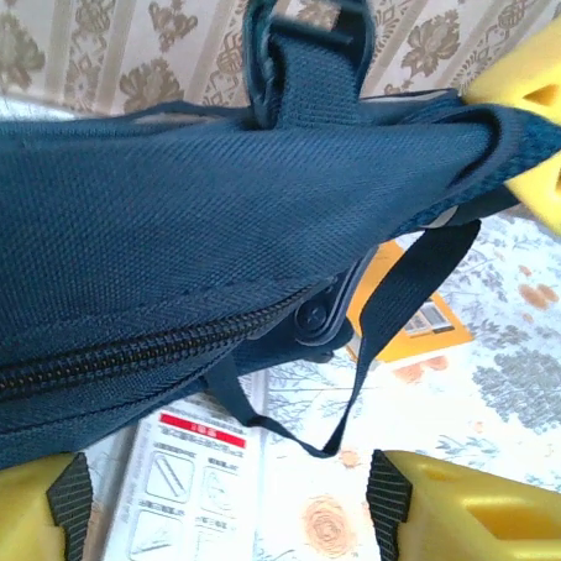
Operator: Quick one: in the image, is the orange book at (449, 333) down or up from the backpack at (68, 248)?
Robot: Down
Operator: Move the orange book at (449, 333), not the camera: which way, horizontally, gets it centred in the image?
Robot: Left
Operator: Judging by the photo, is the backpack at (68, 248) more to the left or more to the right than the orange book at (449, 333)?
Robot: Left
Operator: Can you tell whether the backpack at (68, 248) is farther from the camera or closer to it than the orange book at (449, 333)?
Robot: Closer
